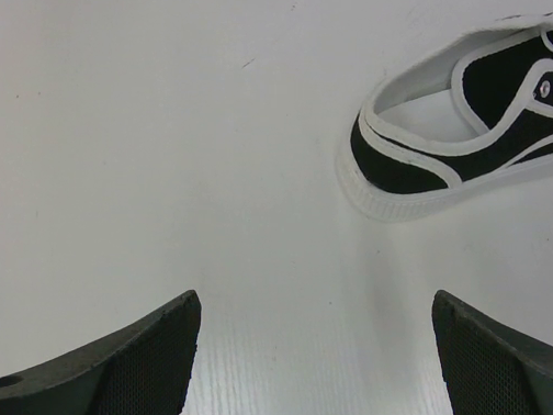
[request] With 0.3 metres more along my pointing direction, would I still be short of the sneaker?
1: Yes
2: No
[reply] 2
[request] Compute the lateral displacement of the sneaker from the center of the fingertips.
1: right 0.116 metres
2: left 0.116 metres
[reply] 1
